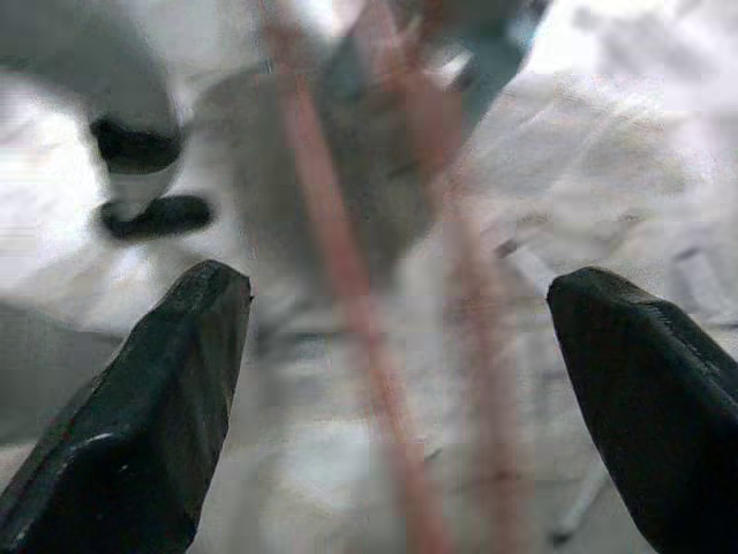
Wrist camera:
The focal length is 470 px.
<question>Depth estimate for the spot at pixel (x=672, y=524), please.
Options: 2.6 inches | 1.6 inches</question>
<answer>2.6 inches</answer>
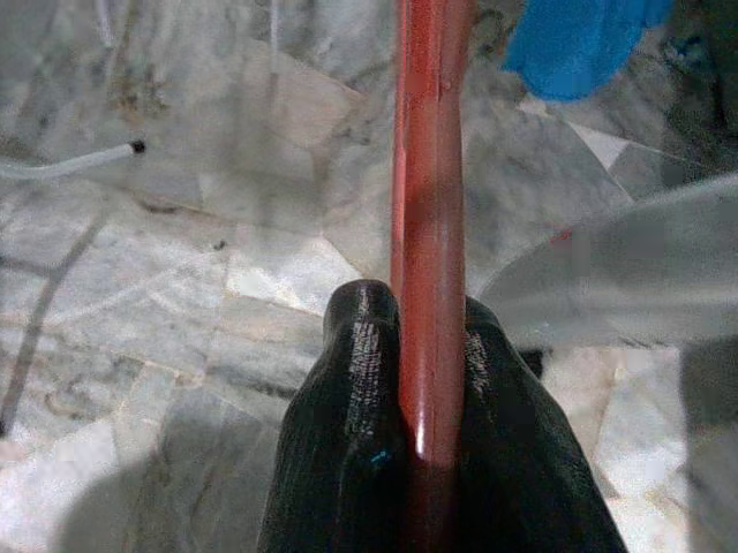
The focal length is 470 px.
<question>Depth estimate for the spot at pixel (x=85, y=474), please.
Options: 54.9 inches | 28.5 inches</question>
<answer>28.5 inches</answer>
